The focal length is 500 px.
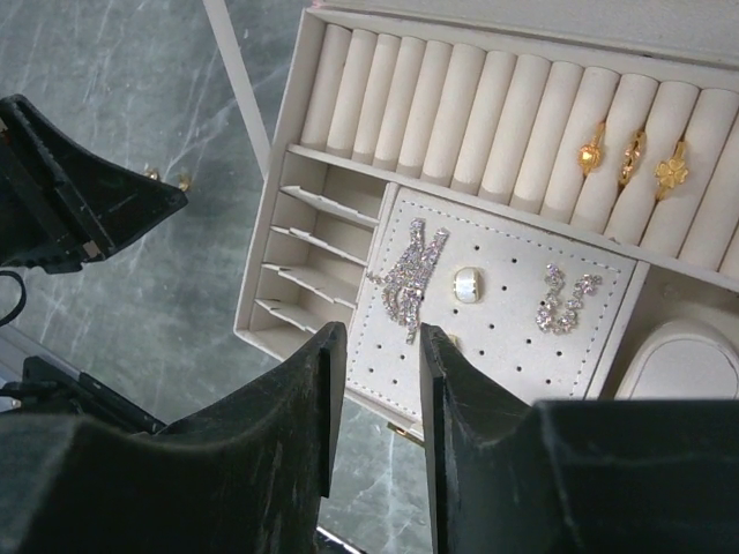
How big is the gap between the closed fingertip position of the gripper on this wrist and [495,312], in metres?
0.07

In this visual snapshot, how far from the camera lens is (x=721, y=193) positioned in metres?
0.16

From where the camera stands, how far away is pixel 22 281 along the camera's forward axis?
55.0cm

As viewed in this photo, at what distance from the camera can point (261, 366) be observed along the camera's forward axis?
14.94 inches

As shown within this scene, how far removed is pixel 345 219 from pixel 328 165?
0.03 meters

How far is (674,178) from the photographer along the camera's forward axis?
0.16m

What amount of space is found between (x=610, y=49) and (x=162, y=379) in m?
0.41

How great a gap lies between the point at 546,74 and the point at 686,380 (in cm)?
12.4

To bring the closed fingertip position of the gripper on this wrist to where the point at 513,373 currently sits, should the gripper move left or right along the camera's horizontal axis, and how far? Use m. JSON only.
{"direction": "right", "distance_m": 0.054}

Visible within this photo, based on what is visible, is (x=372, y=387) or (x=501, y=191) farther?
(x=372, y=387)

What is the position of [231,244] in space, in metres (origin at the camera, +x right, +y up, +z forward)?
(-0.103, 0.025, 0.384)

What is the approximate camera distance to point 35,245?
311 mm

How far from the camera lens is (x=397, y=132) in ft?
0.75

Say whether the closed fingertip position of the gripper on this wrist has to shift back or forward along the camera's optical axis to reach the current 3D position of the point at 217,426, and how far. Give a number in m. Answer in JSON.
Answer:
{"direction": "back", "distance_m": 0.071}

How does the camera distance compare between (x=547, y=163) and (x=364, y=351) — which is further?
(x=364, y=351)

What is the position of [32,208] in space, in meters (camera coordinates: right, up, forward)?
(-0.189, 0.039, 0.292)

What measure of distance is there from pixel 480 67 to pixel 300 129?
0.09 m

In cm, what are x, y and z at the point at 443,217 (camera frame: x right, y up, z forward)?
(3.2, 2.5, 21.2)

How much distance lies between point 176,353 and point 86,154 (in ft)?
0.59

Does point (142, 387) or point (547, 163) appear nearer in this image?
point (547, 163)

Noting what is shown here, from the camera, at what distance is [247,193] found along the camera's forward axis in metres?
0.37

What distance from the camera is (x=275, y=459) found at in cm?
7.1

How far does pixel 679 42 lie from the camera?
6.15 inches

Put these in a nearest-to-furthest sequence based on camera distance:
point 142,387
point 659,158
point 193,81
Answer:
point 659,158
point 193,81
point 142,387

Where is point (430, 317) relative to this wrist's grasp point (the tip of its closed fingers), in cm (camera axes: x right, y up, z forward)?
(2.2, 0.0, 6.6)

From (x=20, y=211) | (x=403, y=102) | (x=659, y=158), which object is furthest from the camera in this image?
(x=20, y=211)

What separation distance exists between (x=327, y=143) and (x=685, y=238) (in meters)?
0.16
